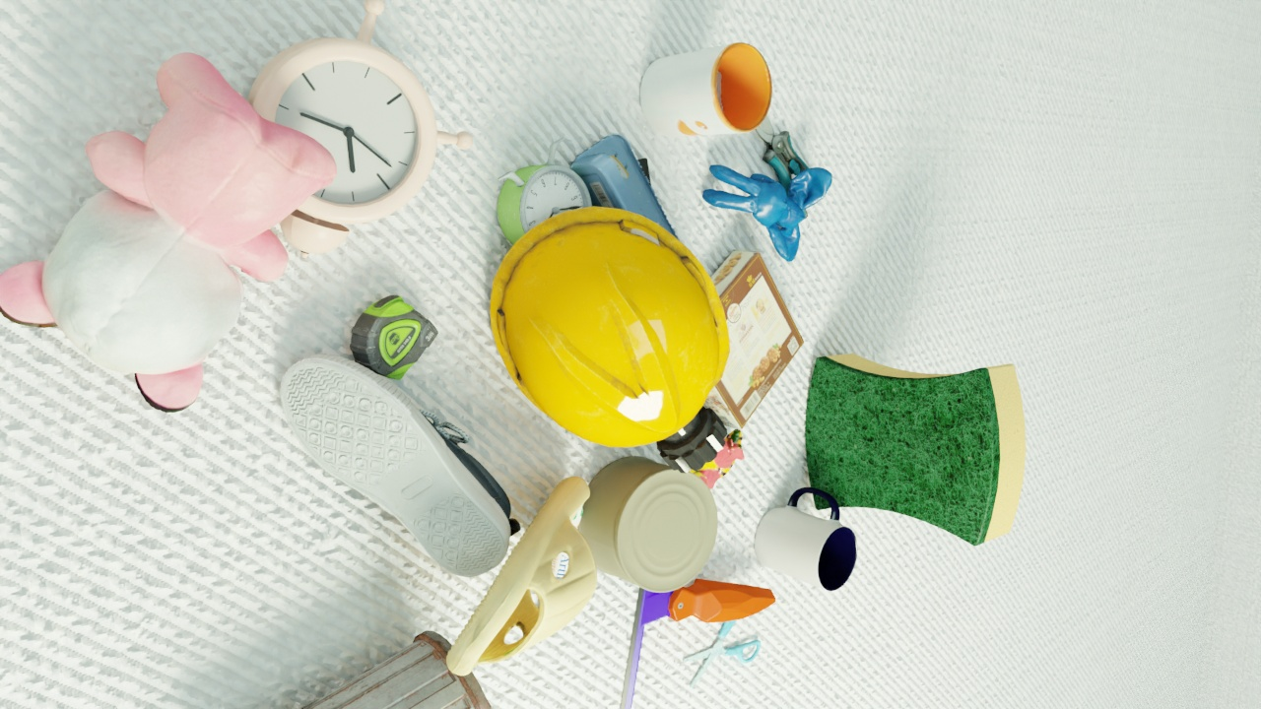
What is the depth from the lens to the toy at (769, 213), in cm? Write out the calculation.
Edge pixels: (702, 193), (825, 193)
Actual size across the view ≈ 13.7 cm
Size in pixels = 825 - 702 = 123 px
Focal length ≈ 900 px
Depth = focal length × actual size / size in pixels = 900 × 13.7 / 123 = 100.2 cm
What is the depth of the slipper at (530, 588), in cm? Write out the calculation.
Edge pixels: (586, 481), (462, 676)
Actual size across the view ≈ 19.8 cm
Size in pixels = √((586 - 462)² + (676 - 481)²) = 231 px
Depth = focal length × actual size / size in pixels = 900 × 19.8 / 231 = 77.1 cm
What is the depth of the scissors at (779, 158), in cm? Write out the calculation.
Edge pixels: (760, 124), (796, 176)
Actual size across the view ≈ 7.4 cm
Size in pixels = √((796 - 760)² + (176 - 124)²) = 63 px
Depth = focal length × actual size / size in pixels = 900 × 7.4 / 63 = 105.7 cm
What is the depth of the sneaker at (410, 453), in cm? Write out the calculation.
Edge pixels: (293, 363), (501, 561)
Actual size across the view ≈ 23.6 cm
Size in pixels = √((501 - 293)² + (561 - 363)²) = 287 px
Depth = focal length × actual size / size in pixels = 900 × 23.6 / 287 = 74.0 cm
